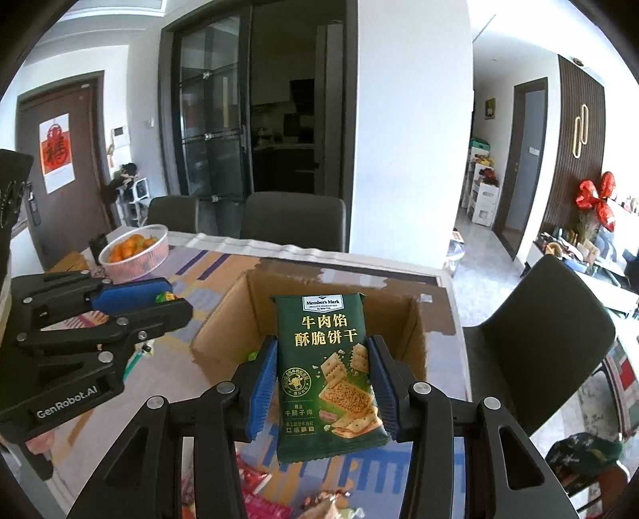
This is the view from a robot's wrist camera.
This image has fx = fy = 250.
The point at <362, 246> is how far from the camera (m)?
Depth: 1.492 metres.
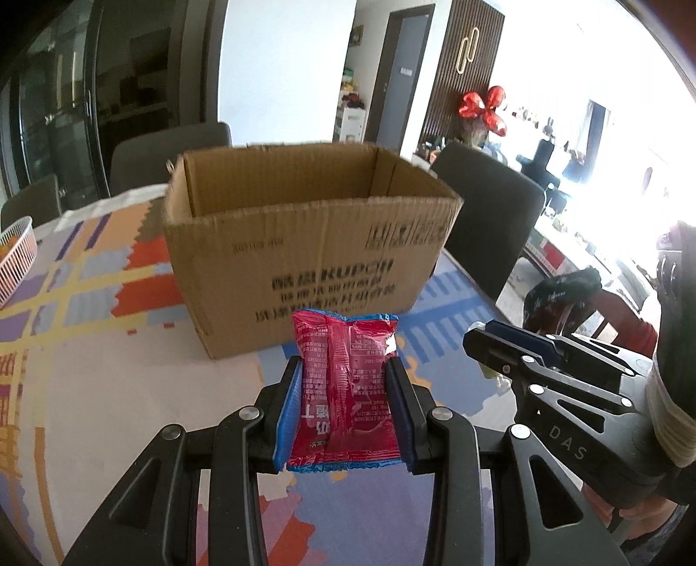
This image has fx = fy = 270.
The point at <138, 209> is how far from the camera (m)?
Depth: 0.400 metres.
